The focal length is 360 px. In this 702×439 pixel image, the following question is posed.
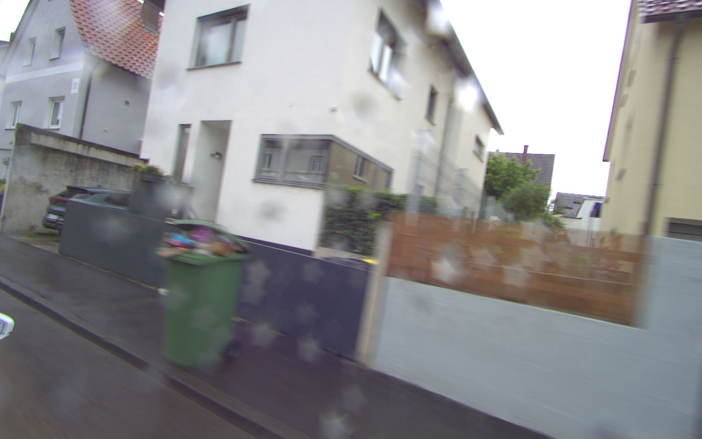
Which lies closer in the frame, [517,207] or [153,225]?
[153,225]

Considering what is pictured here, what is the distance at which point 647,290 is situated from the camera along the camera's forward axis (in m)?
2.81

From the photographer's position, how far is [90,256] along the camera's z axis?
22.9ft

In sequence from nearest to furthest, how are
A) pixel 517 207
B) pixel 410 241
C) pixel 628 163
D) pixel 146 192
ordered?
pixel 410 241 → pixel 146 192 → pixel 628 163 → pixel 517 207

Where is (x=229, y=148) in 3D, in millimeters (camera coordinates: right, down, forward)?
(-2783, -1757, 8177)

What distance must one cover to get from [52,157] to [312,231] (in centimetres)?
883

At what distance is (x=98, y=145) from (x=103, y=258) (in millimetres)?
6217

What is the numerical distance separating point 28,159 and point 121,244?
6.17 m

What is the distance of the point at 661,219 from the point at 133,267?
924 cm

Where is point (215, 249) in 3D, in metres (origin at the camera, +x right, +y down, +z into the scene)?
(-1.23, 0.17, 3.23)

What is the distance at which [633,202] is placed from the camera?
655 centimetres

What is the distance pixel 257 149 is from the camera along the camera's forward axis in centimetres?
773

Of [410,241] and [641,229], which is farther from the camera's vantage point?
[641,229]

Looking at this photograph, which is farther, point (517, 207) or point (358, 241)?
point (517, 207)

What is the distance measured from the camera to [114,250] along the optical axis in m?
6.62

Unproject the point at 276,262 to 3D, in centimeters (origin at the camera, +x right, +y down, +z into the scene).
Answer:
(-97, 40, 457)

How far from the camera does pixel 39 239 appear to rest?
32.8 feet

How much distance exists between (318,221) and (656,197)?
19.5 ft

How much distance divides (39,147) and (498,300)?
11.7 metres

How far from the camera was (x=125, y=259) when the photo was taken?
252 inches

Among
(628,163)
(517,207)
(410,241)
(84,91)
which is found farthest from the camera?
(517,207)

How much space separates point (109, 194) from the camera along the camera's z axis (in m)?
9.62

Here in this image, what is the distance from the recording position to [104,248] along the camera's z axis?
269 inches
